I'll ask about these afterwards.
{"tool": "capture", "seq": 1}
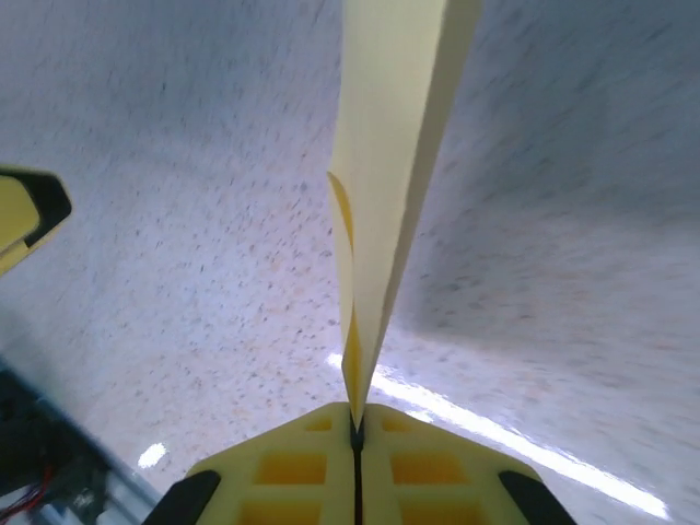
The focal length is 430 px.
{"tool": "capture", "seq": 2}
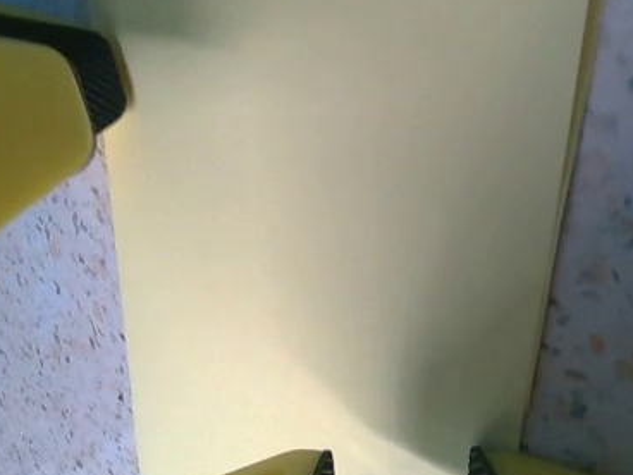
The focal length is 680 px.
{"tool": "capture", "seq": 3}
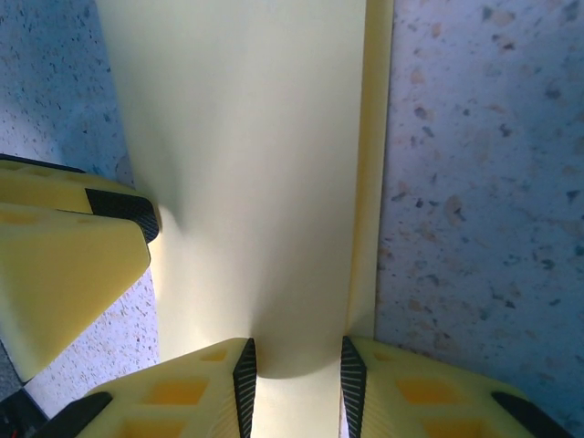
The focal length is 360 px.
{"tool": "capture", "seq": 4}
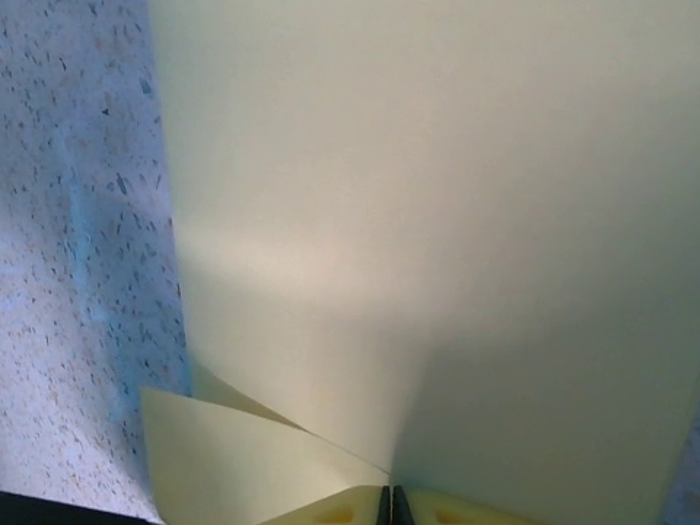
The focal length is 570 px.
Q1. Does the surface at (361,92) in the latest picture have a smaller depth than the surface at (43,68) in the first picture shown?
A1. Yes.

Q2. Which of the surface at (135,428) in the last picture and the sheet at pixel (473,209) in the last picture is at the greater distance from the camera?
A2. surface at (135,428) in the last picture

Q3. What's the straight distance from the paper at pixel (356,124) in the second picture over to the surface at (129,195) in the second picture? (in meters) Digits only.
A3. 0.065

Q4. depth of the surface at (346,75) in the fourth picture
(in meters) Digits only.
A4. 0.080

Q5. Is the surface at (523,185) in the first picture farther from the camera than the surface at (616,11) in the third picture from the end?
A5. Yes.

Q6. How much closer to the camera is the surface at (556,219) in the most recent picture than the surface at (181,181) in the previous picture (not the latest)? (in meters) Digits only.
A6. 0.052

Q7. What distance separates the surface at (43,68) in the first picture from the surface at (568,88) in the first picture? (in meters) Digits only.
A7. 0.414

